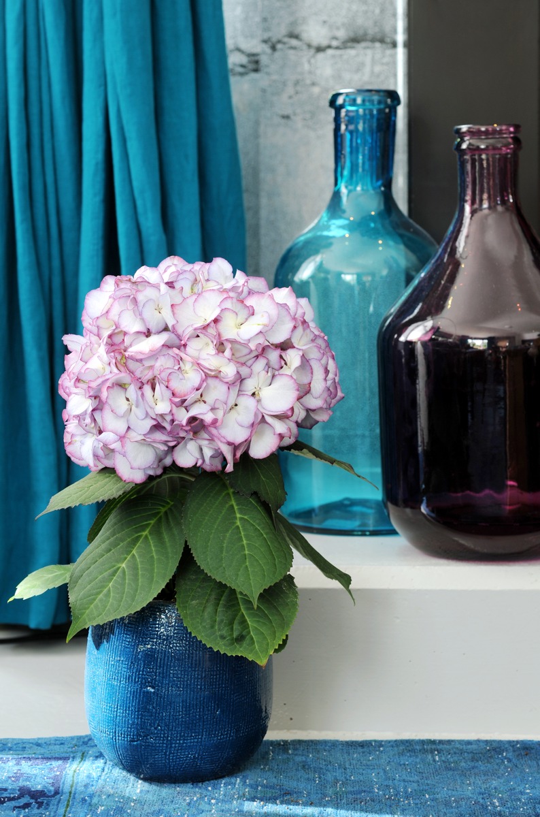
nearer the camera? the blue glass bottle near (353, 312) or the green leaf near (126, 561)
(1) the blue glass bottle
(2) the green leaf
(2)
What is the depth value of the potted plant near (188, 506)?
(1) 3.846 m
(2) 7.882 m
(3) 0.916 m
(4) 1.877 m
(3)
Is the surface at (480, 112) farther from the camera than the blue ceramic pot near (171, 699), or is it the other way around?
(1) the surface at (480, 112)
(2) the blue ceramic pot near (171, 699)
(1)
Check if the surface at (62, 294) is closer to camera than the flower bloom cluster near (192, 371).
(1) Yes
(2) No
(2)
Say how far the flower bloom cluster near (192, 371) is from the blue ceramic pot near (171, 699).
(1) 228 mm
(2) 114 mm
(1)
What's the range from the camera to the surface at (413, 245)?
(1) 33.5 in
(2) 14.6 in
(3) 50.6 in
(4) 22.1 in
(3)
